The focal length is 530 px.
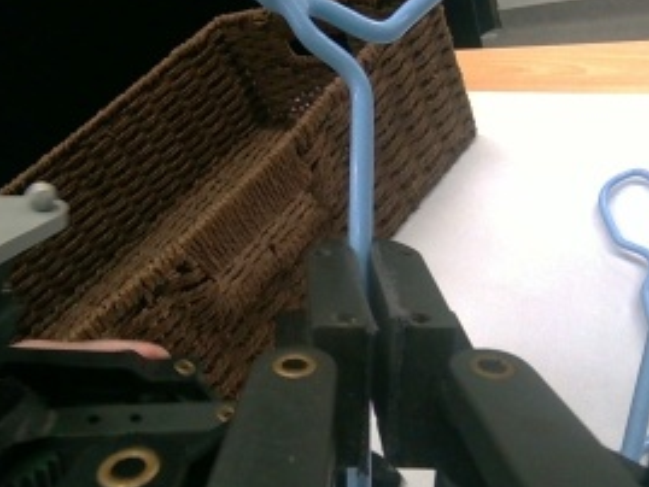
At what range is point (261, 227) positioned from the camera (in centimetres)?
28.0

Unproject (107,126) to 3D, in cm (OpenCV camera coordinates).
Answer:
(-18.9, -10.2, 45.4)

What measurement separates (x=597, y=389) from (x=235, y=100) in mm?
423

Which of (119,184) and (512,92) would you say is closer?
(512,92)

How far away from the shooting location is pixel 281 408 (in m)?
0.061

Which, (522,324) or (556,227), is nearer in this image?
(522,324)

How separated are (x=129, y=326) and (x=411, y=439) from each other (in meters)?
0.193

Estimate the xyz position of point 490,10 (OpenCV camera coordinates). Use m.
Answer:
(0.539, -0.755, 1.730)

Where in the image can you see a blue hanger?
(360, 150)

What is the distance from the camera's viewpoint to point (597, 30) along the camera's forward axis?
1.571 metres

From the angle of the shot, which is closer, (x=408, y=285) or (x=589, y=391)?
(x=408, y=285)

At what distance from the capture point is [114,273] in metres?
0.475

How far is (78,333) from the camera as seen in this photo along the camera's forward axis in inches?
8.84

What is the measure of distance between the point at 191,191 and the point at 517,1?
1.599 m

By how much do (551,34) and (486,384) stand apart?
1846 millimetres

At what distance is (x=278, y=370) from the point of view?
0.069 metres

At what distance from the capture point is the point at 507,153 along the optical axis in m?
0.366

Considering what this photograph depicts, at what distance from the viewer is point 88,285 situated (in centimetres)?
47.1
